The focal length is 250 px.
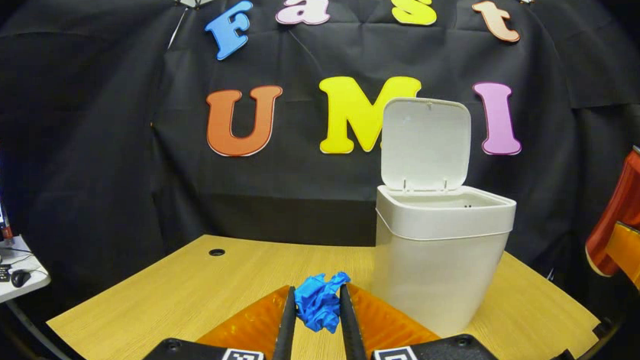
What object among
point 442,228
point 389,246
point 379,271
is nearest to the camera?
point 442,228

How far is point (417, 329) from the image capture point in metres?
0.084

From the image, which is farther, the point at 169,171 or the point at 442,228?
the point at 169,171

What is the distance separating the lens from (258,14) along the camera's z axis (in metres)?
0.763

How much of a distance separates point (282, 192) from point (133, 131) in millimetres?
648

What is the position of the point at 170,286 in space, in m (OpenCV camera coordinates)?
(-0.350, 0.278, 0.440)

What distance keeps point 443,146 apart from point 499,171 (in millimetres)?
483

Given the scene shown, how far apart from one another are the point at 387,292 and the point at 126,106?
103.5 cm

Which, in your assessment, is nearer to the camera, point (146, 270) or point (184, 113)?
point (146, 270)

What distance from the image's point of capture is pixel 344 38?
2.430ft

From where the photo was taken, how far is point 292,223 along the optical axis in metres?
0.764

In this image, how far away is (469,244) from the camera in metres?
0.246

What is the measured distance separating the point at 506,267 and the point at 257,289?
0.666 meters

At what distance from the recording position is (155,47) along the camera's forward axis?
0.730 metres

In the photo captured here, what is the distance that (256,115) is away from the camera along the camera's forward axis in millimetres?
780

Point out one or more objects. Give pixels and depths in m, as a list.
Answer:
- worktop (177, 288): 0.436 m

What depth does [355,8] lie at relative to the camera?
28.69 inches

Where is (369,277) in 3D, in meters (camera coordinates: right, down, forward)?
(0.119, 0.267, 0.537)
